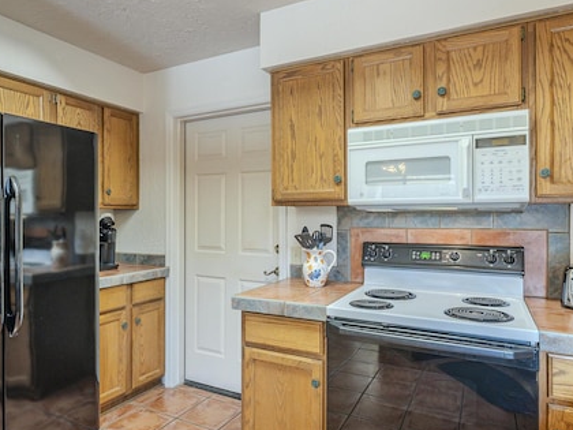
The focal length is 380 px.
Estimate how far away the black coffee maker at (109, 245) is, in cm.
272.9
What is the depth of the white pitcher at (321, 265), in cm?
204.3
